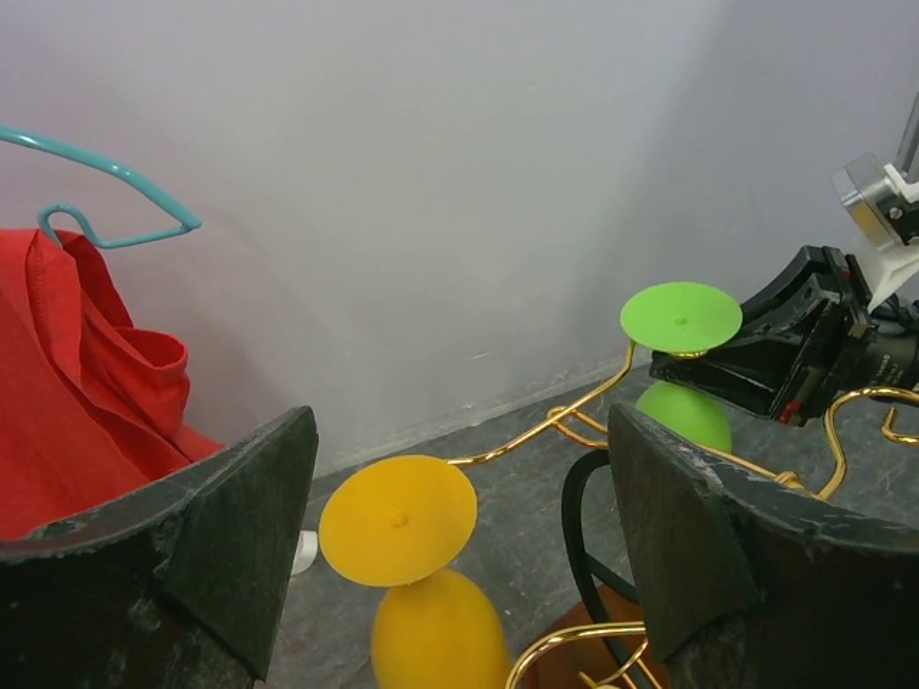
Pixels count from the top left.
If the gripper pulled the green disc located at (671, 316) sideways toward itself, which way would the green disc slide, right or left, from the camera's view?
(A) left
(B) right
Answer:
A
Would the green disc get closer to the centre if the camera's view shifted right?
(A) yes
(B) no
Answer:
A
